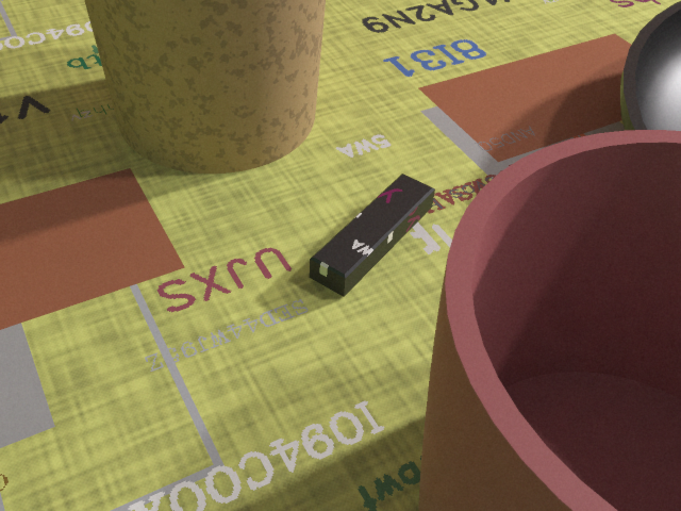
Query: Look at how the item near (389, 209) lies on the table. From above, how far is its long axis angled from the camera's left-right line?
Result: 54 deg.
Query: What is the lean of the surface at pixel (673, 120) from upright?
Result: 65 deg.
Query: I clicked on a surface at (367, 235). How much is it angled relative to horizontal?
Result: 0 deg.
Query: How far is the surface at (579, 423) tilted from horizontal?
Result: 0 deg.
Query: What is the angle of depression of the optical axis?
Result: 45 deg.
